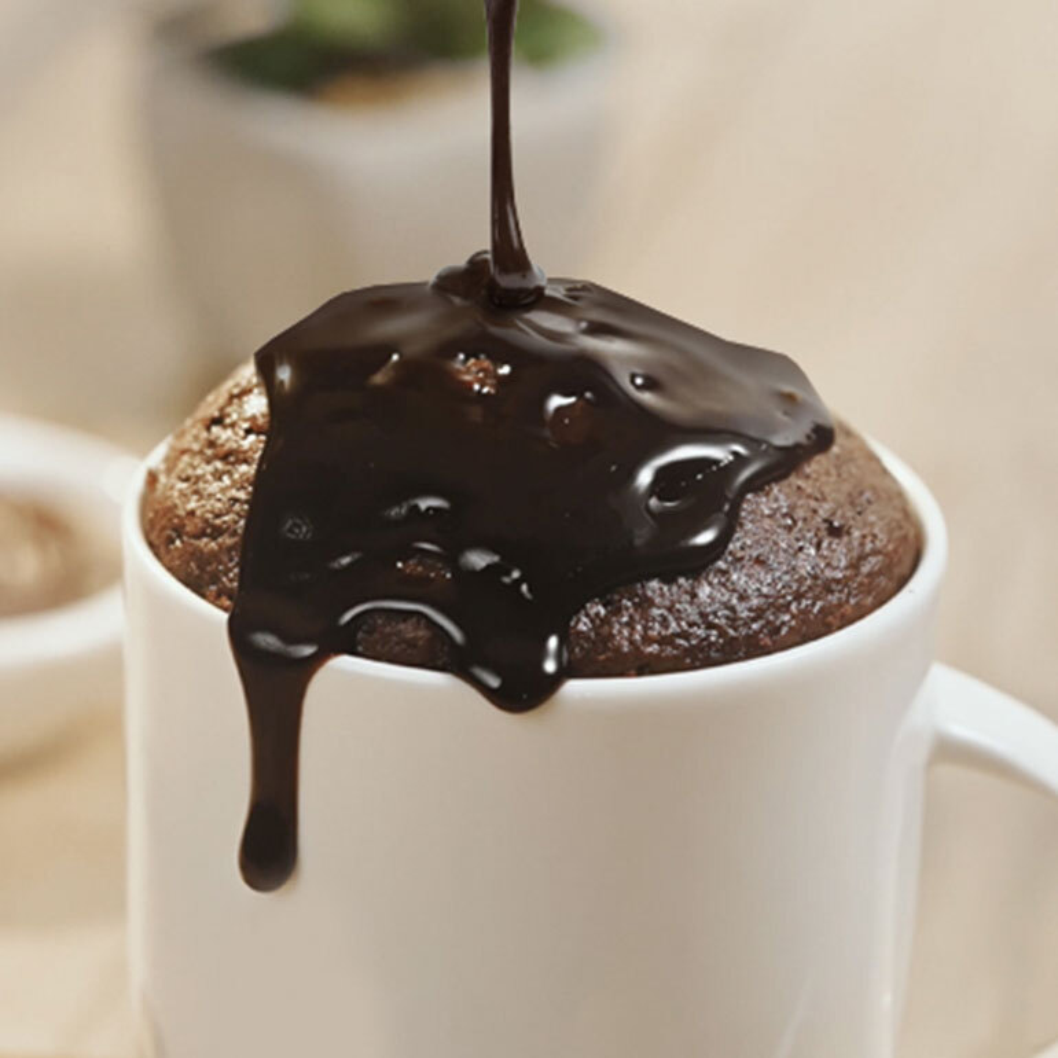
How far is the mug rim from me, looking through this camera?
Approximately 27.4 cm
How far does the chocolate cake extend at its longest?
Approximately 7.7 cm
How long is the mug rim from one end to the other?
Approximately 8.0 cm
